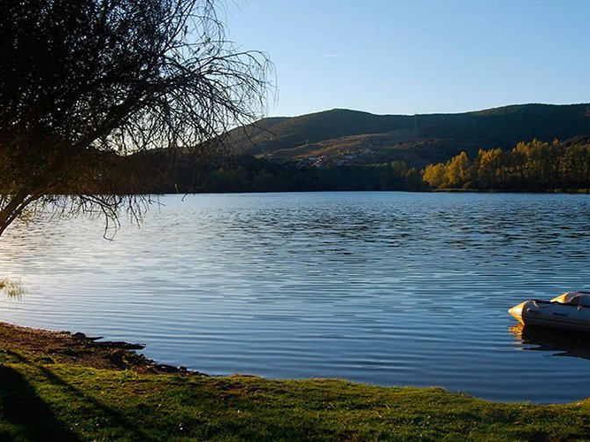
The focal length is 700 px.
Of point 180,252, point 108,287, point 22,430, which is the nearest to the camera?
point 22,430

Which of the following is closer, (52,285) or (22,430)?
(22,430)

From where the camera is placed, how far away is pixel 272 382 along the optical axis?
12218mm

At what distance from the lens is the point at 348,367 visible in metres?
17.1

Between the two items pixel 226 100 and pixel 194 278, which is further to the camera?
pixel 194 278

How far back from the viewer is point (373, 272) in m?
36.1

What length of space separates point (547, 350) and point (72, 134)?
1451 cm

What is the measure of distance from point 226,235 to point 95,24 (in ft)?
176

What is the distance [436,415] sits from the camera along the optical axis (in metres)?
9.63

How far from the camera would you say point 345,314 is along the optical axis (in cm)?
2455

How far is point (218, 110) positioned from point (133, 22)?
6.36ft

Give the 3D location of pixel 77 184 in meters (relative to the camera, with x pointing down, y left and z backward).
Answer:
(-0.66, 3.91, -12.66)

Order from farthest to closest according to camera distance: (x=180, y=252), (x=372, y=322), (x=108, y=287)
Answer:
1. (x=180, y=252)
2. (x=108, y=287)
3. (x=372, y=322)

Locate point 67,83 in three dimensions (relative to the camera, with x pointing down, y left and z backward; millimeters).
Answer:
(-2035, 3364, -10419)

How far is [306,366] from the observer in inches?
680

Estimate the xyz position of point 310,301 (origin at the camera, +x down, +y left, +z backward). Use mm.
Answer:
(3149, -592, -27721)

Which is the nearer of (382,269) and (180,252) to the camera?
(382,269)

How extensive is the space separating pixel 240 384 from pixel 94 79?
540cm

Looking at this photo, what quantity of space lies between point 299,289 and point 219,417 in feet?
71.0

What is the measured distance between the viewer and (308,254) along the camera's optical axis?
4619 cm

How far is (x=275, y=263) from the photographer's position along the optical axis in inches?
1617

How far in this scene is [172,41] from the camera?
11400mm

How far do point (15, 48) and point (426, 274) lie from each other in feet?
90.8
